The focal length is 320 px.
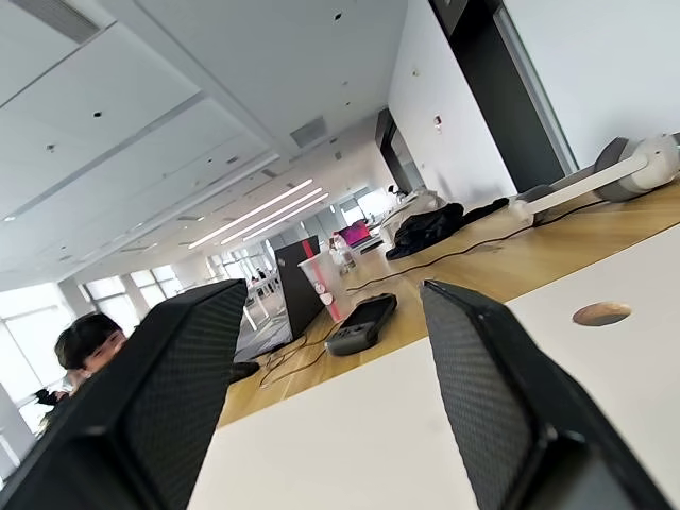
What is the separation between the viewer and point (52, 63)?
6.076 ft

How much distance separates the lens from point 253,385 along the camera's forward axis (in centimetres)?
64.4

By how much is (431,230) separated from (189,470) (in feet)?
4.155

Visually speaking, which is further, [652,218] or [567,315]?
[652,218]

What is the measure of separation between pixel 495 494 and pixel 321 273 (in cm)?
69.2

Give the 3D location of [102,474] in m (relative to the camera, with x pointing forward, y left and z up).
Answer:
(0.050, 0.037, -0.031)

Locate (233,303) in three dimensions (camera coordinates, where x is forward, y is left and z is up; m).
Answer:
(0.093, 0.031, -0.009)

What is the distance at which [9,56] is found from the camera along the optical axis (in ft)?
5.489

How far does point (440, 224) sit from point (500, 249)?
0.556 meters

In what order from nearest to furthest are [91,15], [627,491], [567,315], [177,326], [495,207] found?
[627,491], [177,326], [567,315], [495,207], [91,15]

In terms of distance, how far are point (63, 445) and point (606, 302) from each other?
0.428 metres

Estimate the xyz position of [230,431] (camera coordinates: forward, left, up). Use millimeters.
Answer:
(490, 169, -242)

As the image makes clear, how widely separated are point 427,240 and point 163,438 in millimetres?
1212

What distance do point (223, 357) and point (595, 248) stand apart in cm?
55.8

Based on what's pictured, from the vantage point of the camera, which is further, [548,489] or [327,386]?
[327,386]

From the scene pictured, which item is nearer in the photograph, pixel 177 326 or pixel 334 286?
pixel 177 326

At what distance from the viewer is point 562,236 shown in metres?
0.577

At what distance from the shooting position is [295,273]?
0.790 m

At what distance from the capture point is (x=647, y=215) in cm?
48.5

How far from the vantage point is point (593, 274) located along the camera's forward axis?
398 millimetres

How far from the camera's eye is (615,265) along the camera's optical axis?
1.282 ft

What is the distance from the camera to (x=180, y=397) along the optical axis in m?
0.067

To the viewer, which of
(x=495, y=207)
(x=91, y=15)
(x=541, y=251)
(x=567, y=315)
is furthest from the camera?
(x=91, y=15)
